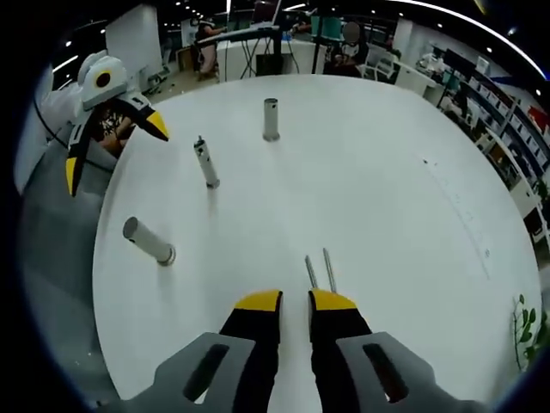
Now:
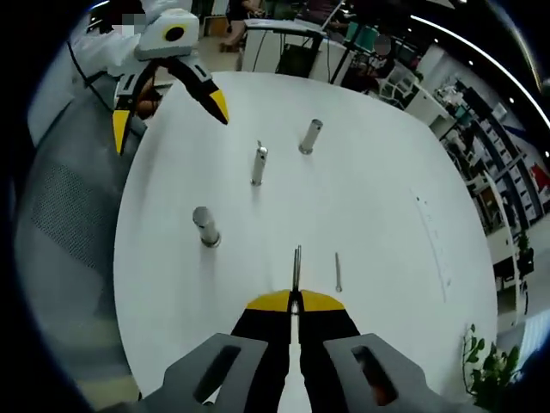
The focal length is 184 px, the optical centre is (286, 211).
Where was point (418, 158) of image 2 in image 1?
[413, 122]
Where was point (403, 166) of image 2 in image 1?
[397, 131]
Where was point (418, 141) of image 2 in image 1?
[408, 107]
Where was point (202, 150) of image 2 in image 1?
[161, 167]
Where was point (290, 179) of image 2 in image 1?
[254, 172]
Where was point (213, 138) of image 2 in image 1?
[172, 154]
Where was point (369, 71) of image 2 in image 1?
[344, 61]
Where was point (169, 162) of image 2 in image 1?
[133, 187]
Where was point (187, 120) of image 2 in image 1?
[151, 144]
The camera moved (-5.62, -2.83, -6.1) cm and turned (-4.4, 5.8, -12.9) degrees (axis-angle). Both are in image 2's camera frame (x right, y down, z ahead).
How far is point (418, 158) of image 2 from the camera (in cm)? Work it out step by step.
Same point in image 1: (413, 122)
Lens distortion: too large to triangulate
Depth ≈ 45.5 cm
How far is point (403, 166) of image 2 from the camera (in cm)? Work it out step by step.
Same point in image 1: (397, 131)
Lens distortion: too large to triangulate
Depth ≈ 39.5 cm
